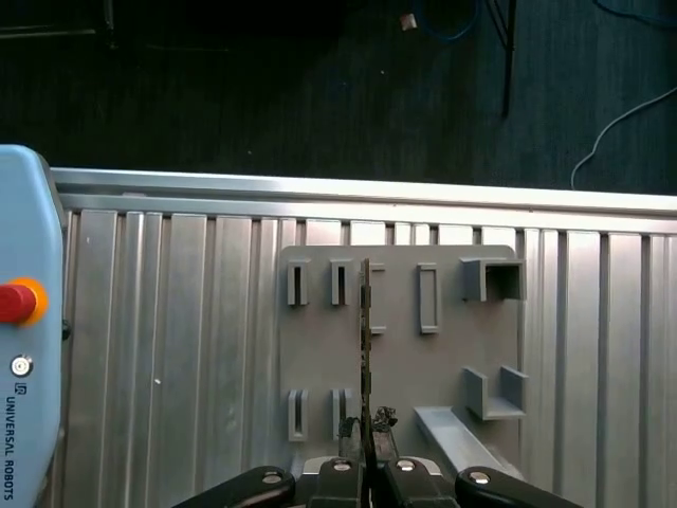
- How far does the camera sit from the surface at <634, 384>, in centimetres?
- Somewhere near 37.6 centimetres.
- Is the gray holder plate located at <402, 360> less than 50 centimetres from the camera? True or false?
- True
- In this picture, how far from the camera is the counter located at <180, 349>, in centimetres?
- I'd say 36.2 centimetres.
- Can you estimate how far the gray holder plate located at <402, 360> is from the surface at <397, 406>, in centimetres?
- Somewhere around 4.1 centimetres.
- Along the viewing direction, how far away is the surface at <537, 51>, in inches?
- About 47.8 inches from the camera.
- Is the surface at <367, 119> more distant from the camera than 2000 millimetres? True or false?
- False
